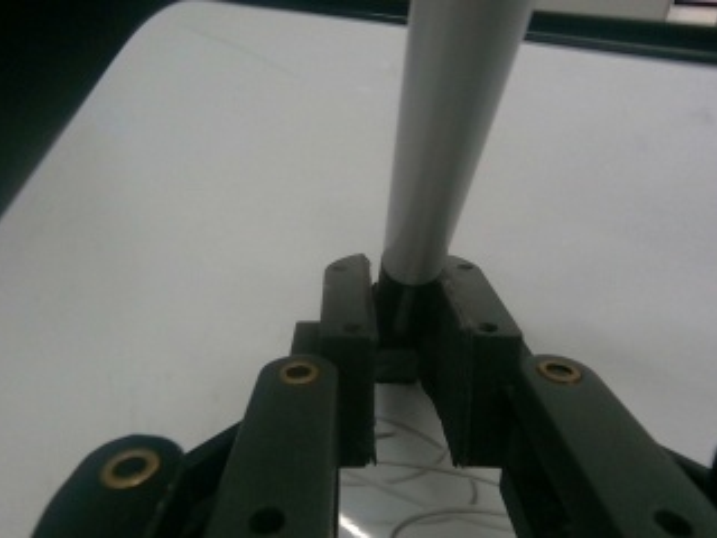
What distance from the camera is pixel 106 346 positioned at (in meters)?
0.164

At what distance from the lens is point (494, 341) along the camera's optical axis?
76 millimetres

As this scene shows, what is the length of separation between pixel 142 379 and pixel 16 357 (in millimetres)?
57

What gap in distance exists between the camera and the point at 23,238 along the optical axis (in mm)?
201

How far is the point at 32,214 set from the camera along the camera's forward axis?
0.205 m

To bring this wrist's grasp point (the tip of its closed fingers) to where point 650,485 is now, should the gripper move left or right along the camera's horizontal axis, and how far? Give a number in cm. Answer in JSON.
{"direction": "right", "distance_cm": 2.3}

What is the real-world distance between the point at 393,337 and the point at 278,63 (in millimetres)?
144

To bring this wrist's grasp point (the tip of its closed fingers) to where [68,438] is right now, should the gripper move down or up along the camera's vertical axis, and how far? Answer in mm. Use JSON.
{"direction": "down", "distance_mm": 47}

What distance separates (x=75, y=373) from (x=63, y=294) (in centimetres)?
3.3

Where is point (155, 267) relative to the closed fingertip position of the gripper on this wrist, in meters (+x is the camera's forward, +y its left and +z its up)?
(0.061, 0.081, 0.007)

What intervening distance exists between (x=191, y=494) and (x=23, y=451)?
0.434ft

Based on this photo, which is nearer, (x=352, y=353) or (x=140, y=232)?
(x=352, y=353)

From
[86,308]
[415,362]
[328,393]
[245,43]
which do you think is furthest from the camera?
[245,43]

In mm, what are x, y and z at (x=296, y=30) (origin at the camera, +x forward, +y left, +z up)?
(210, 27, 103)

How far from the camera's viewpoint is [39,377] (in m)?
0.166

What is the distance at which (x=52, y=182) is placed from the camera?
8.21 inches

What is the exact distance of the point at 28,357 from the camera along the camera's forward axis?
6.77 inches

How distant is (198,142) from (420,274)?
0.453ft

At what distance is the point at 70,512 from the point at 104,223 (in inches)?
6.28

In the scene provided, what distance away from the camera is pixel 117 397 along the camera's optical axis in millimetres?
154

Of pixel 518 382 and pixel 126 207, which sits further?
pixel 126 207

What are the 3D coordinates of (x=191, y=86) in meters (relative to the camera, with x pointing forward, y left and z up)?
(0.210, 0.072, 0.079)

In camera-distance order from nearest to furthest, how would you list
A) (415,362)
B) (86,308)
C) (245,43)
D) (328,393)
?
(328,393) → (415,362) → (86,308) → (245,43)

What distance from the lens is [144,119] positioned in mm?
209

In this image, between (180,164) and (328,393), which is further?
(180,164)

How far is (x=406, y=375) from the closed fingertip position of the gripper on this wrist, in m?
0.020

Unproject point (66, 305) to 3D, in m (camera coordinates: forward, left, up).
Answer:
(0.176, 0.106, -0.013)
